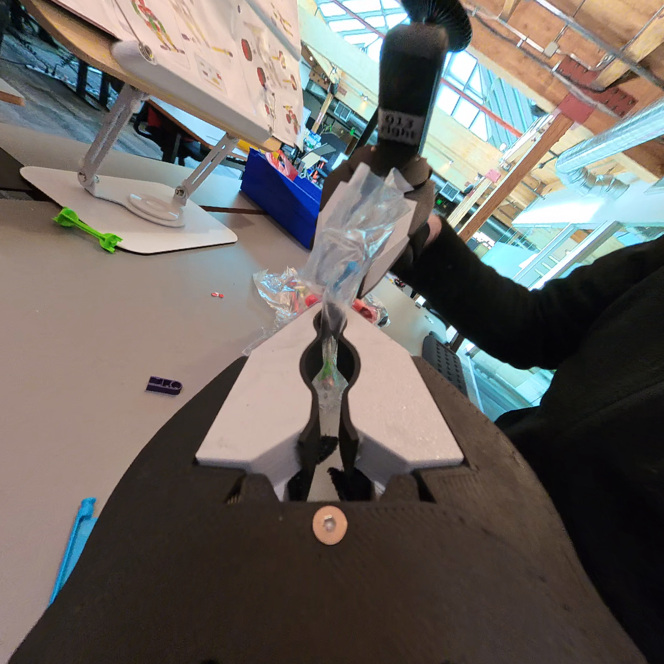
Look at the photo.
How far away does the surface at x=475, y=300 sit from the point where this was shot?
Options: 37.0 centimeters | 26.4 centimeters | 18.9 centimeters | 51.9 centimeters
37.0 centimeters
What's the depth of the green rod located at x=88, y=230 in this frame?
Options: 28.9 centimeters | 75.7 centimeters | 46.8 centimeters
28.9 centimeters
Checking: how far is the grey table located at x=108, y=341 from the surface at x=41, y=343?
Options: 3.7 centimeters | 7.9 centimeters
3.7 centimeters
